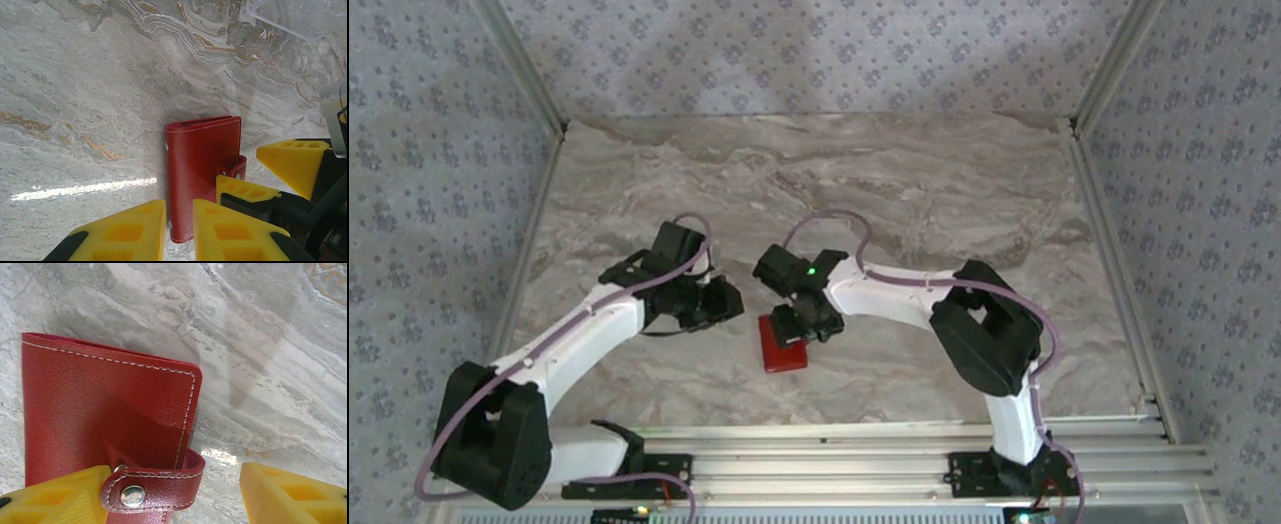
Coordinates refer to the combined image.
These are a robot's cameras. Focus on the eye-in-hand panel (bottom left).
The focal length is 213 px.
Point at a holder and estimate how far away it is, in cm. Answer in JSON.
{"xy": [108, 399], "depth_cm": 8.4}
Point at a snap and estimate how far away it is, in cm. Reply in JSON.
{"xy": [133, 495], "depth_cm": 8.0}
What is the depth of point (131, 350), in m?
0.096
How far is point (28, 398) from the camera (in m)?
0.088
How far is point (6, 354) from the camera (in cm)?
10.4
